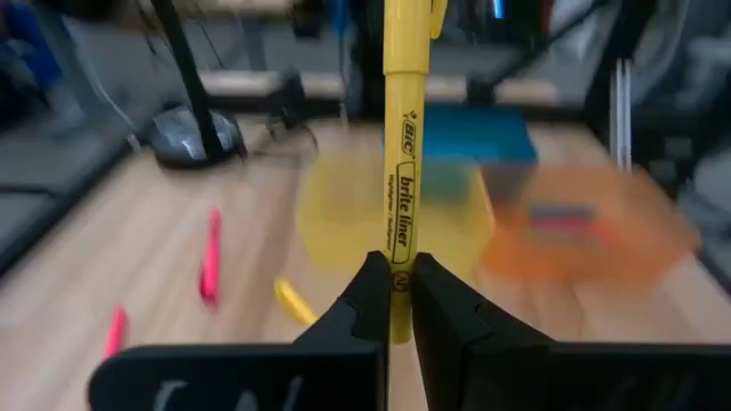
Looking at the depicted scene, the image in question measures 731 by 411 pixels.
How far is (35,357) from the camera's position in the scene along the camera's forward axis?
30.7cm

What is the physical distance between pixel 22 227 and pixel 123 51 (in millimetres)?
3158

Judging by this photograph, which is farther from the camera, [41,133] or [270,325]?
[41,133]

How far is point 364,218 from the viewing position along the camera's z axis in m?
0.443

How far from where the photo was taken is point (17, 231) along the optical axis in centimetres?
40.4

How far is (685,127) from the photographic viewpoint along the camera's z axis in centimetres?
61.6

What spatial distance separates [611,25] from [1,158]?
114.31 inches

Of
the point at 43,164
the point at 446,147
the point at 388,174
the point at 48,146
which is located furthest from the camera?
the point at 48,146

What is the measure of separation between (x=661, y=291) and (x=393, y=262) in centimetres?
40.1

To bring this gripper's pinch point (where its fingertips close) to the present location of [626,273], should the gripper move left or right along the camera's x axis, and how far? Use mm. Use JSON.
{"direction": "right", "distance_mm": 245}

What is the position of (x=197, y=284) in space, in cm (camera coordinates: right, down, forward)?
(-17.1, 7.6, 36.8)

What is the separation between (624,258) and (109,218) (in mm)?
563

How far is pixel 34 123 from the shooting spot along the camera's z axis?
2401 millimetres

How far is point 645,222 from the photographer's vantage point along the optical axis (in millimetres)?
394

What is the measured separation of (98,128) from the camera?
7.801 feet

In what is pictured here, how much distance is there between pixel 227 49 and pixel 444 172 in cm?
298.2

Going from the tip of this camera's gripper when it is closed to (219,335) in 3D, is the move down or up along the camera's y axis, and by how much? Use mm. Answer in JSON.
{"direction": "down", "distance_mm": 93}

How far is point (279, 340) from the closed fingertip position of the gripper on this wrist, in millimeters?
250

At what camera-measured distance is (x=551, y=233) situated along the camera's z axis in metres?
0.425

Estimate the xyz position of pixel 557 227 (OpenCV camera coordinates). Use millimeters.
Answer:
(222, 22, 431)

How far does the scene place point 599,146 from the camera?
1.924ft

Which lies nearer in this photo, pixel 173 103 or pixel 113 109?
pixel 173 103

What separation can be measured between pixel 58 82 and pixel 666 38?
3.714 meters

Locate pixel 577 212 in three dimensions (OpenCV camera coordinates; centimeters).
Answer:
(25.4, 0.5, 44.7)

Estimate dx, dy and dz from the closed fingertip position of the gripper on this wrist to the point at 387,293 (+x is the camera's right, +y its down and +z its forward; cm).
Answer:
(-0.6, -0.1, -3.0)

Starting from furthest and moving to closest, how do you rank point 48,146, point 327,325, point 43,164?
point 48,146 > point 43,164 > point 327,325

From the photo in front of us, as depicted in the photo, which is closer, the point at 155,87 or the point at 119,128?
the point at 119,128
